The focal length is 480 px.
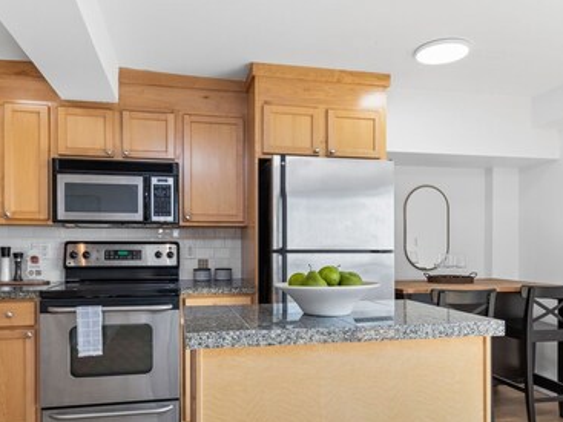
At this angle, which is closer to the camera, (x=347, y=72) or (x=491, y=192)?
(x=347, y=72)

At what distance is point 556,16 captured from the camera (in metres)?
2.51

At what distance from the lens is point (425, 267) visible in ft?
13.4

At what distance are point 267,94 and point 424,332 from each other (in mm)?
2102

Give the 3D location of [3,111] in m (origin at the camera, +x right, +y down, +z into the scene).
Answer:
(-1.71, -0.60, 2.93)

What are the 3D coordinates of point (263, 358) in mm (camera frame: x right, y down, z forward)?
(-51, 402, 1260)

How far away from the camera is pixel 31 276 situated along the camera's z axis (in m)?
3.13

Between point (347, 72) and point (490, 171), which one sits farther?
point (490, 171)

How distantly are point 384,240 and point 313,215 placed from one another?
0.49 meters

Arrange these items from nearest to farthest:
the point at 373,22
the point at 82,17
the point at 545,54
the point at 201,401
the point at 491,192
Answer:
the point at 201,401 < the point at 82,17 < the point at 373,22 < the point at 545,54 < the point at 491,192

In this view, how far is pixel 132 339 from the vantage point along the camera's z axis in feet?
8.78

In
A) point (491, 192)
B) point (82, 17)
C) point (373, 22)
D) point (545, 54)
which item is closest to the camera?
point (82, 17)

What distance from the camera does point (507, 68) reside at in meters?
3.20

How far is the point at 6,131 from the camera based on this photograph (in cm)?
293

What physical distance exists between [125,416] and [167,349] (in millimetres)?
448

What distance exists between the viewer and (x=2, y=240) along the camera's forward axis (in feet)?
10.3

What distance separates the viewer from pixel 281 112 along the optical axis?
10.1 ft

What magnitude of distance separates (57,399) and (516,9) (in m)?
3.14

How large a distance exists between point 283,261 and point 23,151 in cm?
175

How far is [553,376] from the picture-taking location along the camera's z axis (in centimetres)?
379

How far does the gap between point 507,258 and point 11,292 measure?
3.80m

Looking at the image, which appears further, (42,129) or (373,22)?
(42,129)

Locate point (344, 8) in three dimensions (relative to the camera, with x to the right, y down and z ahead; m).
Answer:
(0.30, -0.96, 2.40)
